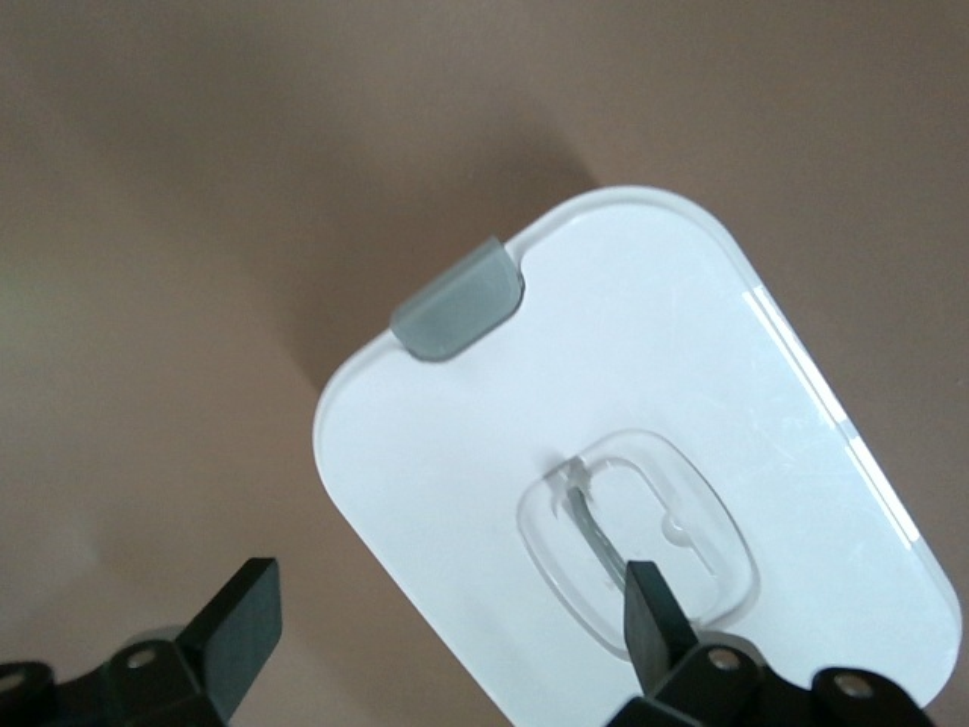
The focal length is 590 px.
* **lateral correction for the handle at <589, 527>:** Right
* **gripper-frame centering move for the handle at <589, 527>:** Right by 6.1 centimetres, then down by 3.0 centimetres
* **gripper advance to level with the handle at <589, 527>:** 13.3 centimetres
